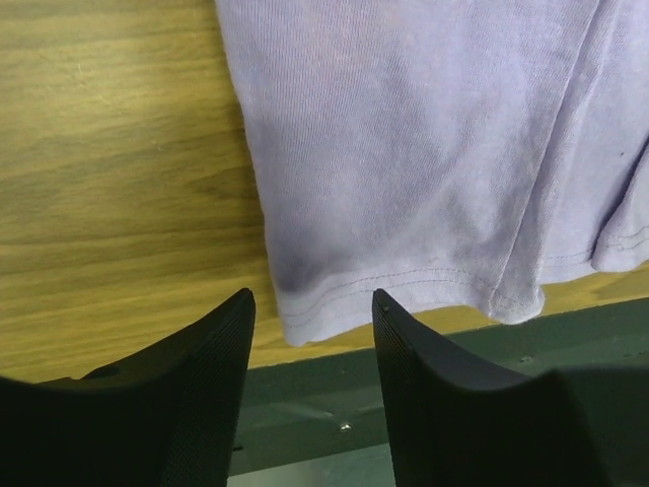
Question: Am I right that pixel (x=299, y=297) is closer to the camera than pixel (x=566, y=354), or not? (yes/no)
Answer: yes

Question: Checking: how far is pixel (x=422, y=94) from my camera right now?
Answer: 13 centimetres

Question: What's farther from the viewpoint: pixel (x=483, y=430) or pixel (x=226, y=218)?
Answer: pixel (x=226, y=218)

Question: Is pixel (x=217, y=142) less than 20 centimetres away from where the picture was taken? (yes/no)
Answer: yes

